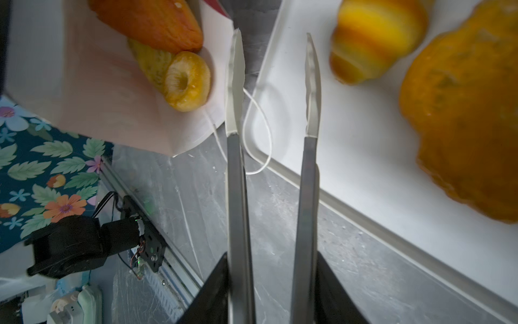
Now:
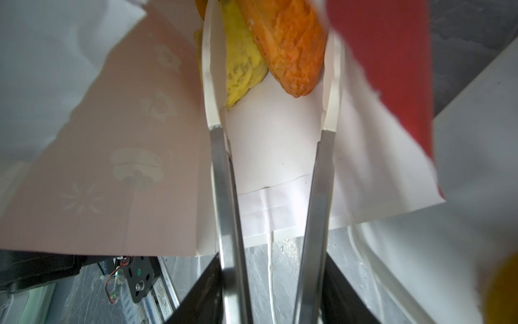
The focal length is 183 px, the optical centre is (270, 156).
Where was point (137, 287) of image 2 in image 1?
[152, 259]
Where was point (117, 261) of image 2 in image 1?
[136, 251]
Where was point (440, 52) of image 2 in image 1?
[264, 21]
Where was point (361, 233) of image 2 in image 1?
[254, 145]
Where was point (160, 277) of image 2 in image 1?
[166, 246]
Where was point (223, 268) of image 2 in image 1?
on the gripper
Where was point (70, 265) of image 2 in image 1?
[99, 250]
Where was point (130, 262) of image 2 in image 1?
[144, 247]
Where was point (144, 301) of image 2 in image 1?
[161, 268]
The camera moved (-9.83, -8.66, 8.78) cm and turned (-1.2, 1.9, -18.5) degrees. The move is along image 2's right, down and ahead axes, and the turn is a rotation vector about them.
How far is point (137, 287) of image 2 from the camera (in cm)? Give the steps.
Match in image 1: (152, 259)
Lens distortion: small, but non-square pixels can throw off triangulation
Depth by eye ≈ 28.0 cm
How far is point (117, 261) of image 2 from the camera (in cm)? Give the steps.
Match in image 1: (136, 251)
Lens distortion: small, but non-square pixels can throw off triangulation
Depth by eye ≈ 32.7 cm
